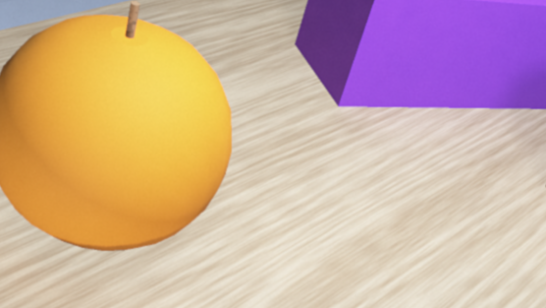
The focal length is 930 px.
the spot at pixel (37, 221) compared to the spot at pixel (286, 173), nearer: spot at pixel (37, 221)
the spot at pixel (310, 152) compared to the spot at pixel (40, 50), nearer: spot at pixel (40, 50)
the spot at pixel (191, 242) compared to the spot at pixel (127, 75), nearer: spot at pixel (127, 75)
